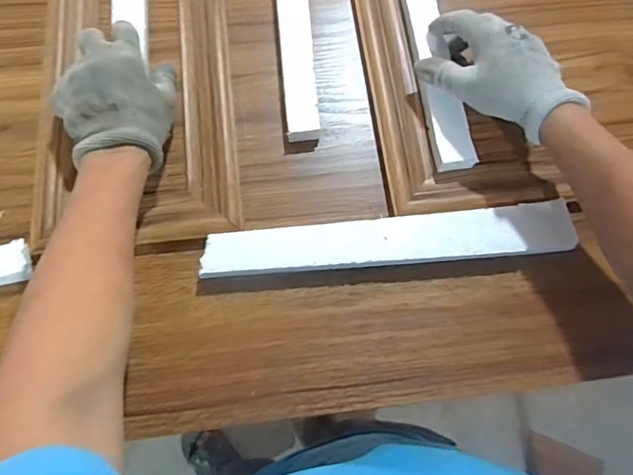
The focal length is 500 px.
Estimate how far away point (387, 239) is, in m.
0.422
